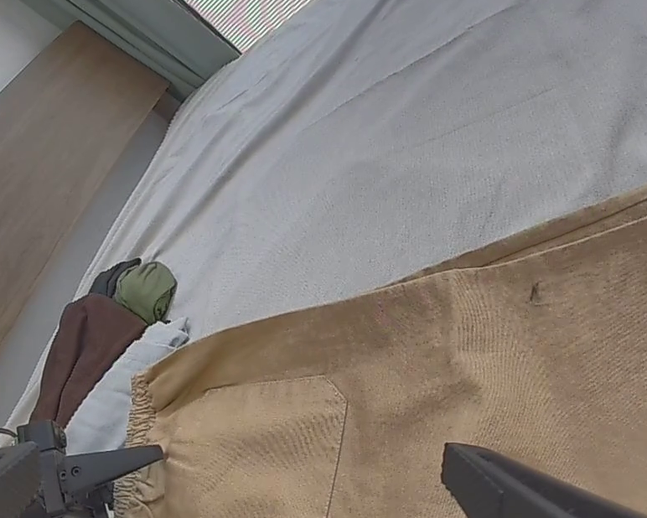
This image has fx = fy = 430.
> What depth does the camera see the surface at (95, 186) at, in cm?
about 107.8 centimetres
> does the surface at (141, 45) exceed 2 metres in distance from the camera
no
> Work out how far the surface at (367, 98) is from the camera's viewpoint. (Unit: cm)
about 50.0 centimetres
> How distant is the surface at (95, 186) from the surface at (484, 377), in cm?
about 114.6 centimetres
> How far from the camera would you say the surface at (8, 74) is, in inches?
about 39.5 inches
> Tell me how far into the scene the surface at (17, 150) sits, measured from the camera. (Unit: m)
about 0.933 metres
